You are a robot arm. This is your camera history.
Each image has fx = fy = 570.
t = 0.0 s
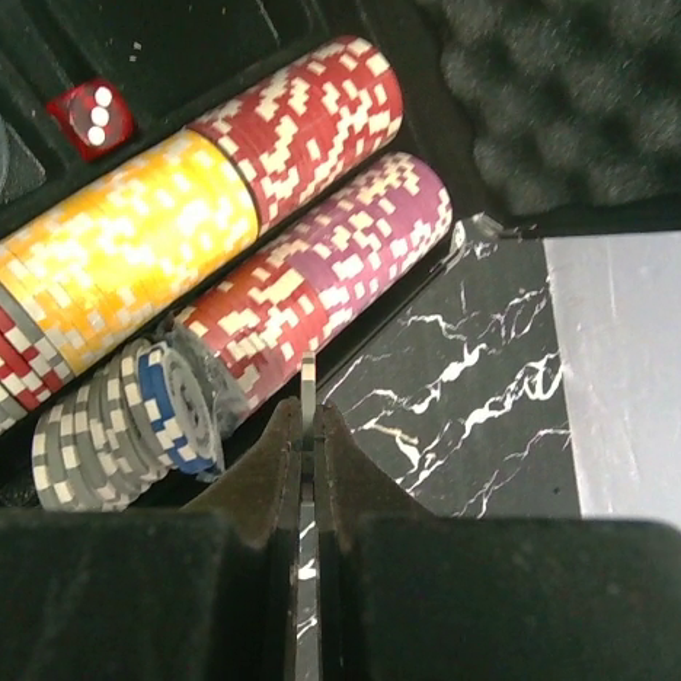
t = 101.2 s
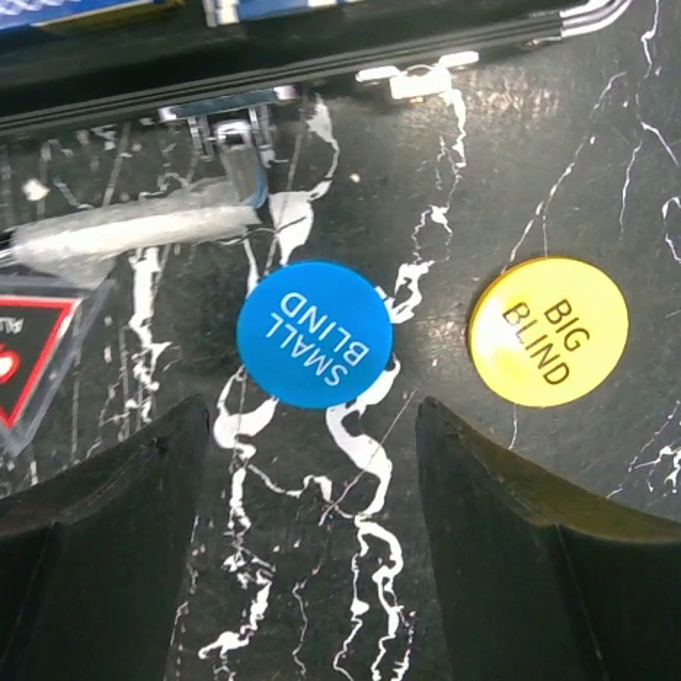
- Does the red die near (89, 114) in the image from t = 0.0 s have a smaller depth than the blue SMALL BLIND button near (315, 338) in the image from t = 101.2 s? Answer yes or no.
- Yes
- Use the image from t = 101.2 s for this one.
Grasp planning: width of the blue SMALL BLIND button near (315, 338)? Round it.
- 5 centimetres
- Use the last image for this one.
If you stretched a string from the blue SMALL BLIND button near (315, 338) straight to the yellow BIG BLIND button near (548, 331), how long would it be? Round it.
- 7 centimetres
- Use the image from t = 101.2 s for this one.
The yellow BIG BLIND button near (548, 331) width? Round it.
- 5 centimetres
